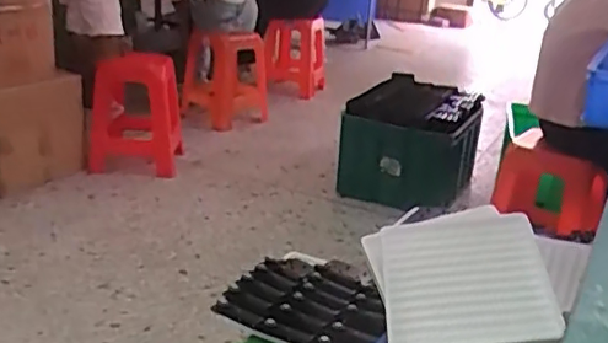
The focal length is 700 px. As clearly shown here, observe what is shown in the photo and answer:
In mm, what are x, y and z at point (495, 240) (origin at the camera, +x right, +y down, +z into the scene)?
(356, 128, 1283)

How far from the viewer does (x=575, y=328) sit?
2.320 feet

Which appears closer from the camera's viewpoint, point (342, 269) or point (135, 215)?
point (342, 269)

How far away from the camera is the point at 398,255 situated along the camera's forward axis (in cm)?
129.9

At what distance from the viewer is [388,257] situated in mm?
1295

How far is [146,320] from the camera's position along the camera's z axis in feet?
6.634

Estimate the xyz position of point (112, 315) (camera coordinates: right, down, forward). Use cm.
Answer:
(-55.4, 41.7, 202.5)

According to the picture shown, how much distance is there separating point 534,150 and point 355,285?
106.4 centimetres

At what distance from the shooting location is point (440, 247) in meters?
1.300

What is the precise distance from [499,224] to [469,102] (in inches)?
57.16

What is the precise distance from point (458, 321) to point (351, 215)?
1.505 m

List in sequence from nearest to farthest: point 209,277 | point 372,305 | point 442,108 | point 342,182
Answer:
1. point 372,305
2. point 209,277
3. point 442,108
4. point 342,182

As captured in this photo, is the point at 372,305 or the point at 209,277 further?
the point at 209,277

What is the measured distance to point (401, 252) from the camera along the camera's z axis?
1.303 metres

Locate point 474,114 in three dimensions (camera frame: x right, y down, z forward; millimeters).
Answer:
(667, -219, 2728)

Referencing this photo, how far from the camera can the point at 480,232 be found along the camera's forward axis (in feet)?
4.259

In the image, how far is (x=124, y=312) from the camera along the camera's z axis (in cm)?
202.8

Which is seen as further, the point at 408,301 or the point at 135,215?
the point at 135,215

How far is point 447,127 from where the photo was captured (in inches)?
100.89

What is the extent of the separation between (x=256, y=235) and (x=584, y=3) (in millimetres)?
1307

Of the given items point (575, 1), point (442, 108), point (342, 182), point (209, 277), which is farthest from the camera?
point (342, 182)

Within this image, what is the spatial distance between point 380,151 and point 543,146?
0.665 meters

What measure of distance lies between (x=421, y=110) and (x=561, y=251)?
1.235m
